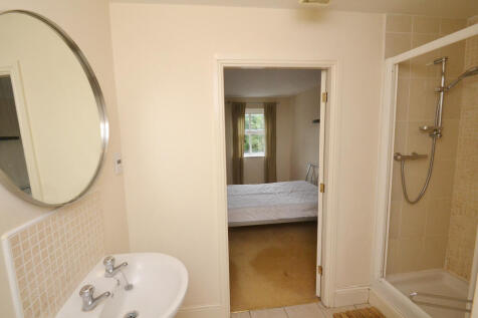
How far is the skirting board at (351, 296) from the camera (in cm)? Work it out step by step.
Edge pixels: (333, 298), (369, 294)
Physical span: about 30.8 cm
Apparent span = sqrt((369 - 333)^2 + (298 - 294)^2) = 36 px
Focal length: about 200 px
Distance = focal length * physical span / apparent span = 200 * 30.8 / 36 = 171.1 cm
